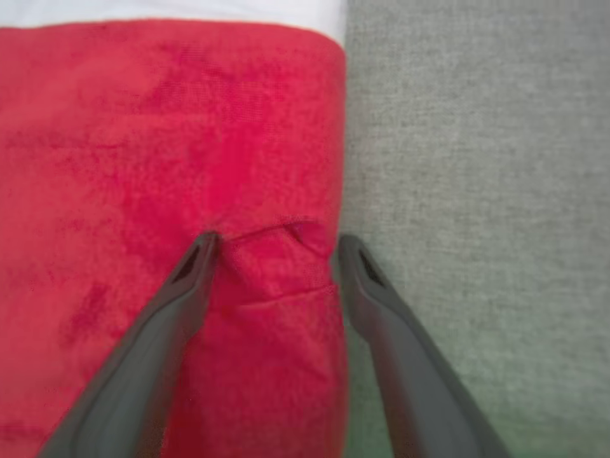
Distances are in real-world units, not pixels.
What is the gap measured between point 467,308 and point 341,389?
1.62 inches

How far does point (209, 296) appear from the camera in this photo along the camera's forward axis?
89mm

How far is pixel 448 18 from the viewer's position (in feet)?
0.355

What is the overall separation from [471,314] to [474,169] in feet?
0.136

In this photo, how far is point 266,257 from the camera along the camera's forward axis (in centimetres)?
9.4

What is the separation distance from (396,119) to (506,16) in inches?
2.03

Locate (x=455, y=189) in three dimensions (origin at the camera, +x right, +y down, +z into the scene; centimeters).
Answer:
(4.4, -1.2, 9.4)

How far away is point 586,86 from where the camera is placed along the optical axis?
0.094 metres

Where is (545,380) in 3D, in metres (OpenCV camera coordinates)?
(0.060, 0.038, 0.081)

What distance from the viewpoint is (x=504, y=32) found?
0.103m

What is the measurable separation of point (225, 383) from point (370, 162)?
8.0 centimetres

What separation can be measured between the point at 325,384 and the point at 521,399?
49 millimetres

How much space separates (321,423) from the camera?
0.084 m

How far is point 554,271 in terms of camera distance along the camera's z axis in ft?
0.280

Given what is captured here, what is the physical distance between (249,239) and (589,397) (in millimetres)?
97

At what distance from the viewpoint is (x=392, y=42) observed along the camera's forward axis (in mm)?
110

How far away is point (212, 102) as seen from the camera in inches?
4.32

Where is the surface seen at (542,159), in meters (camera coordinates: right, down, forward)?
(0.068, -0.020, 0.092)
